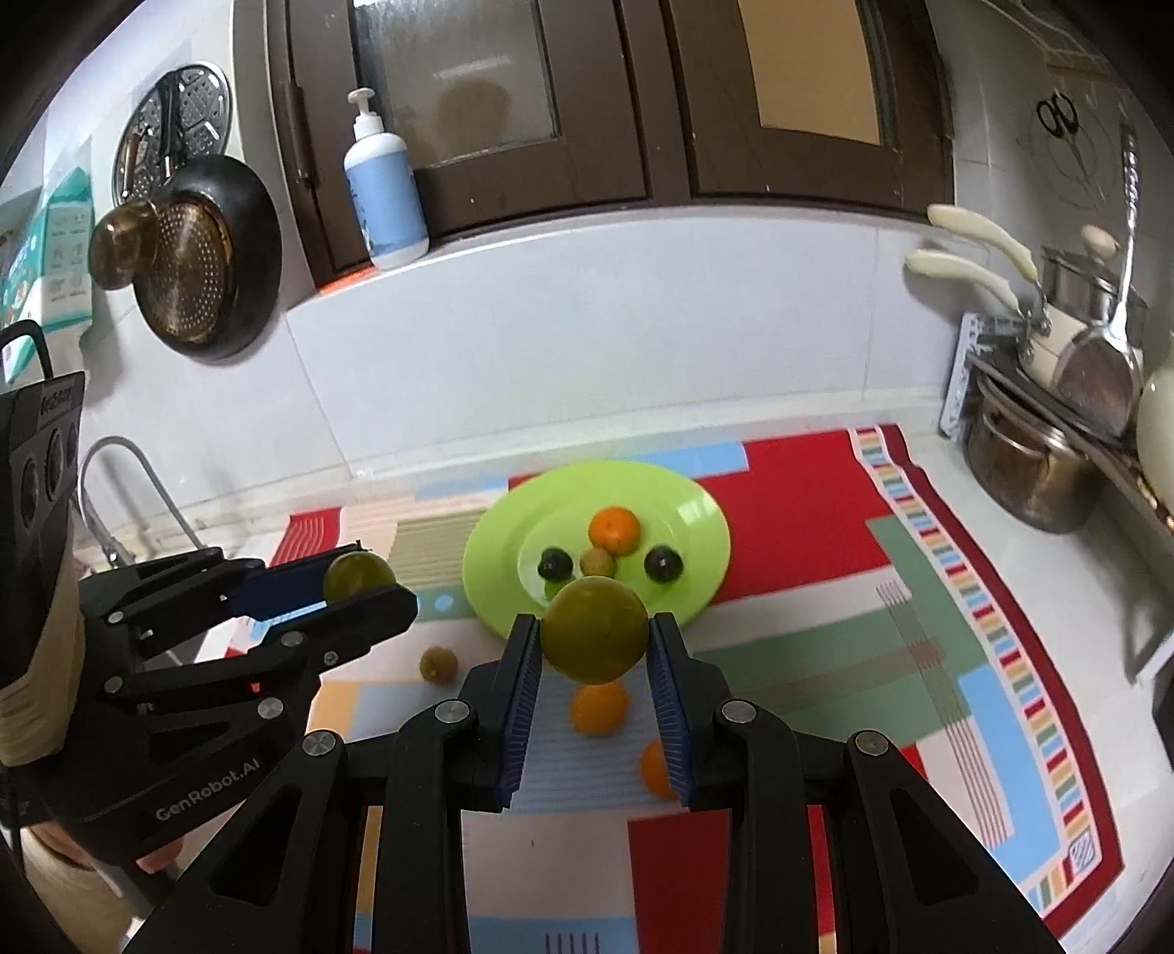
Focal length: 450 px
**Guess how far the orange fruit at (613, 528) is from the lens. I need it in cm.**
35 cm

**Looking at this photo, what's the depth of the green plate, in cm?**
42 cm

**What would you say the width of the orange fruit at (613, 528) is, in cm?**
4 cm

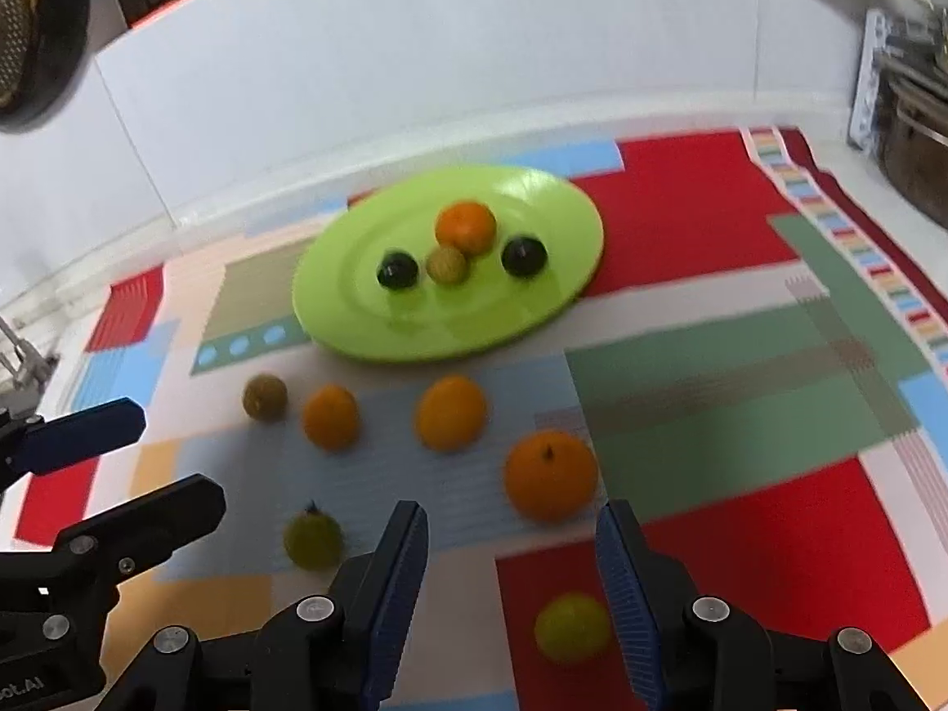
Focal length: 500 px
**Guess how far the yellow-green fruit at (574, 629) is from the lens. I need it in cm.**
17 cm

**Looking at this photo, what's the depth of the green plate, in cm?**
31 cm

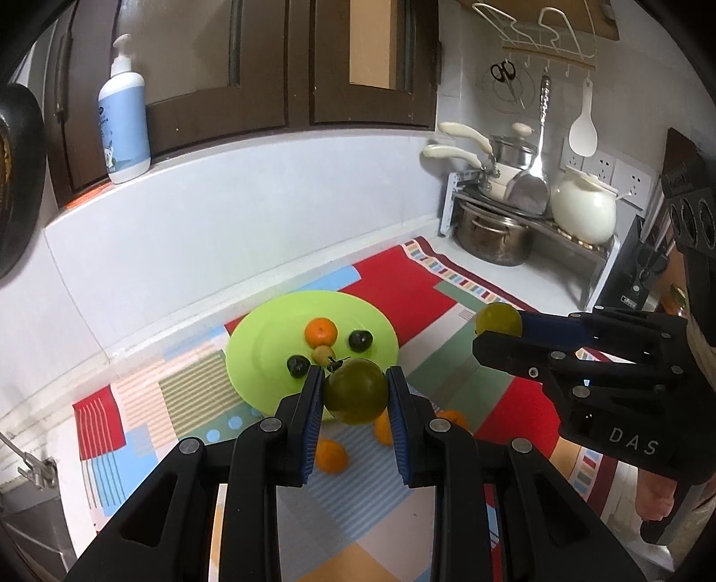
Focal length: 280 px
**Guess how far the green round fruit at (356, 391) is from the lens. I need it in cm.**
10 cm

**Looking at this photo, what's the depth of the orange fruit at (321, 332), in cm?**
34 cm

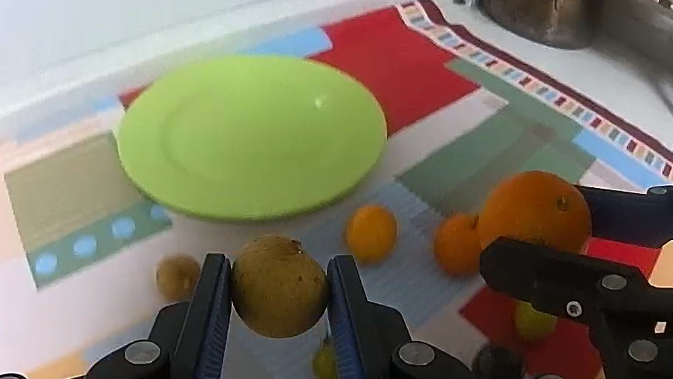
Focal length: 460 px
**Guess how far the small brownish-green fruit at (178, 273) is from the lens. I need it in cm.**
25 cm

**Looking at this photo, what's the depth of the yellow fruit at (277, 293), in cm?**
11 cm

